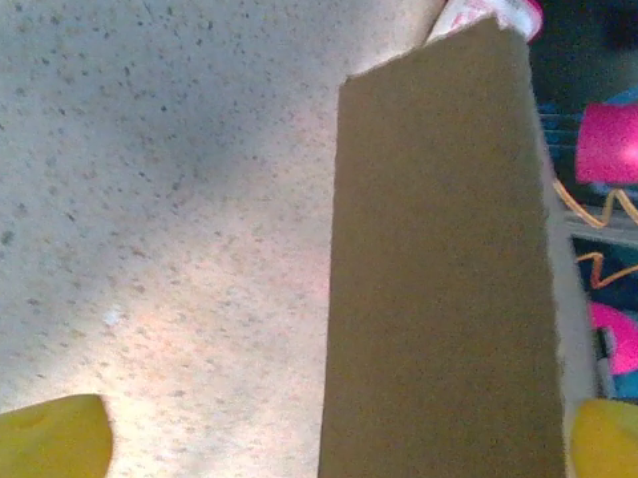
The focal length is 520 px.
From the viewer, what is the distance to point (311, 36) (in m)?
0.338

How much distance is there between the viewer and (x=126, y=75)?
0.229 meters

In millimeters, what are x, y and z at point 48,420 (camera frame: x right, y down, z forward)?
(-41, 28, 80)

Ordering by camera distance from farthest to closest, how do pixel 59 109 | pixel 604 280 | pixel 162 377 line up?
pixel 604 280 > pixel 162 377 > pixel 59 109

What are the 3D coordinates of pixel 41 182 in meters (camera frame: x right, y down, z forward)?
(-0.110, -0.022, 0.206)

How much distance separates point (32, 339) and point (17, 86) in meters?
0.100

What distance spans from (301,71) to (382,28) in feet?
0.394

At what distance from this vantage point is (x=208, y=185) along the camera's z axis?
0.283 m

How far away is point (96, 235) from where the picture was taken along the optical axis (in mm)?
231

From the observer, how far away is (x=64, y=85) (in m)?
0.206

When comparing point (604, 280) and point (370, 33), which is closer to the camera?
point (370, 33)

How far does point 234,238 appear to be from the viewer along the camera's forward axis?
12.23 inches

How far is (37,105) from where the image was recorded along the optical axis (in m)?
0.199

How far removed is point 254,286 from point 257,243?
0.092ft

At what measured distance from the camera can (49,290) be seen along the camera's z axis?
21.7 cm

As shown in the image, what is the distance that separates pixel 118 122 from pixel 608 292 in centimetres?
80.6

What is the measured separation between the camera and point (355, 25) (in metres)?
0.382

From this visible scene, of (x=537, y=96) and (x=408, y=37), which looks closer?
(x=408, y=37)

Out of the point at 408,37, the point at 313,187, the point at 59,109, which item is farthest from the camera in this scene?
the point at 408,37

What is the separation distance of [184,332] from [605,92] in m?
0.554

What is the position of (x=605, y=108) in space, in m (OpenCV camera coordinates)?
(0.296, -0.135, 0.522)

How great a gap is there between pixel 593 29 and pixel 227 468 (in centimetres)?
52.8

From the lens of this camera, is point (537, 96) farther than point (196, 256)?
Yes
